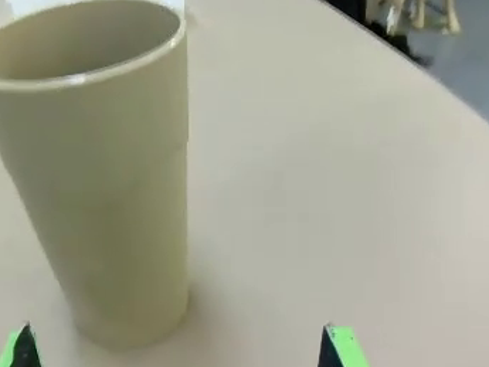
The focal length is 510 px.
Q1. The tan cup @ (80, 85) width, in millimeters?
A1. 71 mm

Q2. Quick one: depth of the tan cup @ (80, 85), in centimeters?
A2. 16.0 cm

